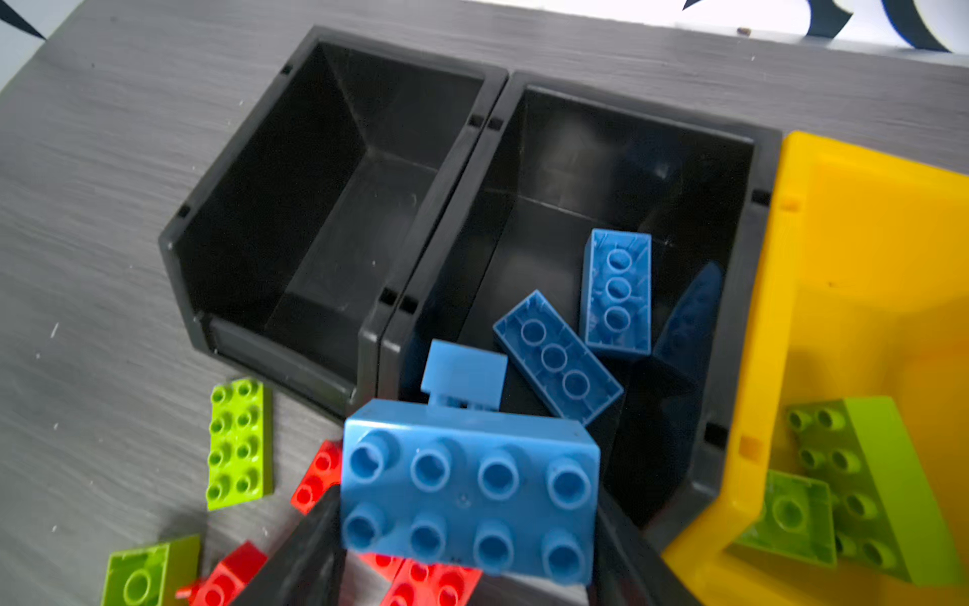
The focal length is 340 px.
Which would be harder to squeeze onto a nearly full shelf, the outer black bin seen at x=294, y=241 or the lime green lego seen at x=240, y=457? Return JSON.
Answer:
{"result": "the outer black bin"}
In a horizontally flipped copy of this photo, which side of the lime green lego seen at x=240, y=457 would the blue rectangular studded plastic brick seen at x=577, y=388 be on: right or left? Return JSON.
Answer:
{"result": "left"}
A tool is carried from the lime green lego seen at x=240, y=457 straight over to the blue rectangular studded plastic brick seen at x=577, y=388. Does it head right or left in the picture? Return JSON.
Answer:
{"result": "right"}
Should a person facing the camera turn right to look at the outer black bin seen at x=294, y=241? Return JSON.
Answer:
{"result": "yes"}
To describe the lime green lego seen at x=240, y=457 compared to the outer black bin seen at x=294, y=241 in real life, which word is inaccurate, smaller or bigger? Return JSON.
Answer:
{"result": "bigger"}
